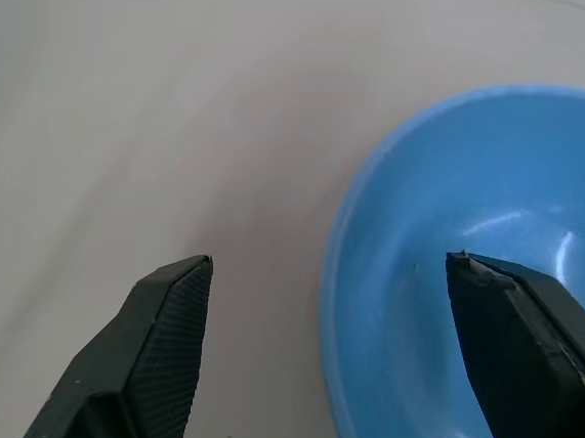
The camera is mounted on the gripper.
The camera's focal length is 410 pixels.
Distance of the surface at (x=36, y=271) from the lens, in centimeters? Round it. Looks like 13 cm.
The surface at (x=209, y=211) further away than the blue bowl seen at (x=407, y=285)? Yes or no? yes
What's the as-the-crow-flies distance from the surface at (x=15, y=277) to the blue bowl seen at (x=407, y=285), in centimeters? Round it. The distance is about 13 cm.
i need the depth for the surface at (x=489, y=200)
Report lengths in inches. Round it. Estimated at 5 in.
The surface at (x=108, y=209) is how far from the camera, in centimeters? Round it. I'd say 14 cm.
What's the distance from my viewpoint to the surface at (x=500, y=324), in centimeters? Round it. Close to 7 cm.
